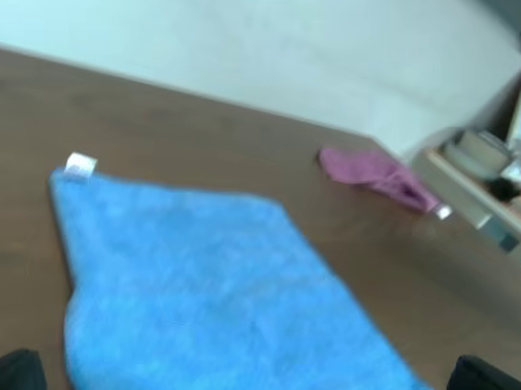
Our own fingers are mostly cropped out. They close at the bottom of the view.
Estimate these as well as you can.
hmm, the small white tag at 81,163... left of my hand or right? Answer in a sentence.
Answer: Relative to the gripper, the small white tag at 81,163 is on the left.
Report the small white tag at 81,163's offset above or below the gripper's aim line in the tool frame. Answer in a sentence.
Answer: In the tool frame, the vertical correction needed to align with the small white tag at 81,163 is 2.2 inches down.
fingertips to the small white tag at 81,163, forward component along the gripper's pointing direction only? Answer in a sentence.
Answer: Along the gripper's pointing direction, the small white tag at 81,163 lies ahead of the fingertips by 11.9 inches.
